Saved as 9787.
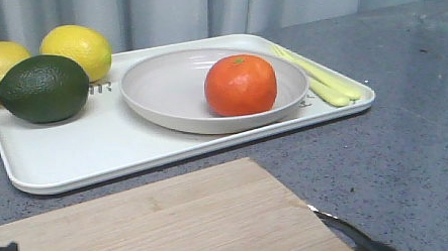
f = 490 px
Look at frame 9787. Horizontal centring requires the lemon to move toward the right.
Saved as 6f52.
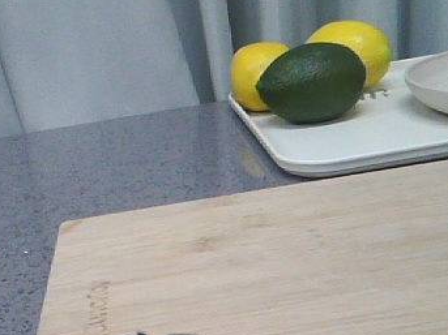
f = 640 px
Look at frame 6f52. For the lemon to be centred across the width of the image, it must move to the left.
